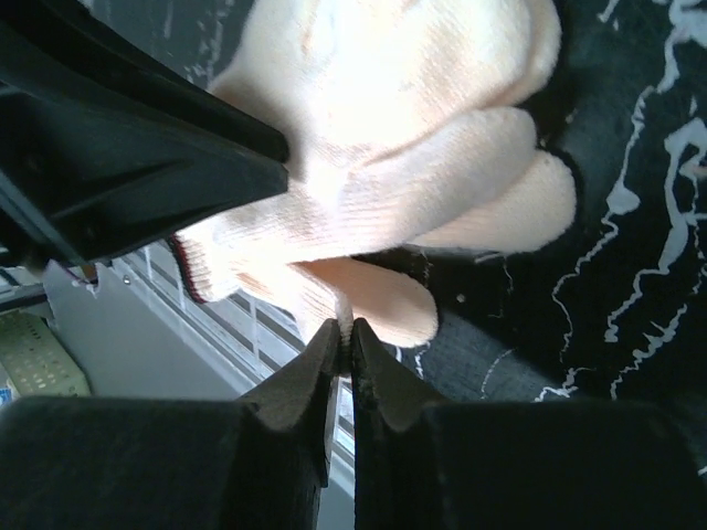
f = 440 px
[request] Is the cream-white knit glove on the gripper's line, within 30 mm?
[reply] No
[request] Question for the scene: gripper goes 60 mm ahead in its facing direction — is the cream-white knit glove still beyond it?
[reply] No
